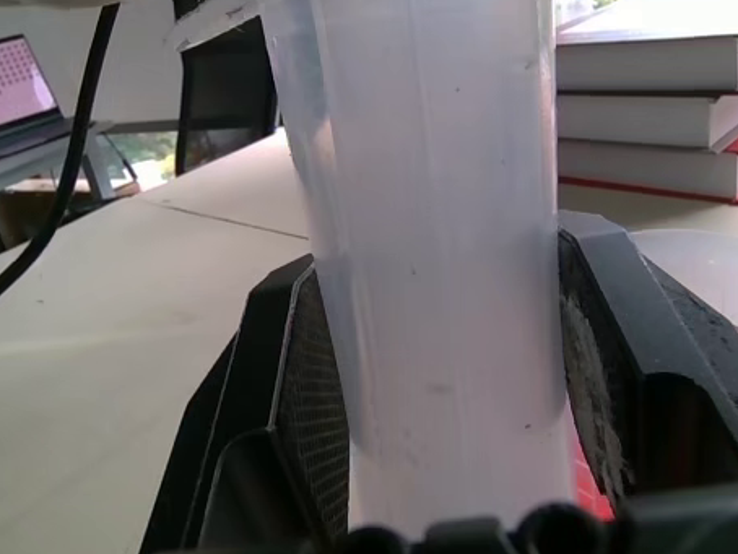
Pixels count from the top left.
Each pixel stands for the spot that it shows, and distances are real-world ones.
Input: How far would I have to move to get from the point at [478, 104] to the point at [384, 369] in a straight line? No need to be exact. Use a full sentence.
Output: Between the point at [478, 104] and the point at [384, 369], the distance is 0.04 metres.
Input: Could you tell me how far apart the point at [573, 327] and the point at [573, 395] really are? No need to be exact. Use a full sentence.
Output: The distance of the point at [573, 327] from the point at [573, 395] is about 0.01 metres.
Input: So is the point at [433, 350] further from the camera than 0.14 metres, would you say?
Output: No.
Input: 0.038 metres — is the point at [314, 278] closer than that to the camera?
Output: No.
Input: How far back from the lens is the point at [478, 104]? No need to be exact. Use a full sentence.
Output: From where the picture was taken, the point at [478, 104] is about 0.08 metres away.
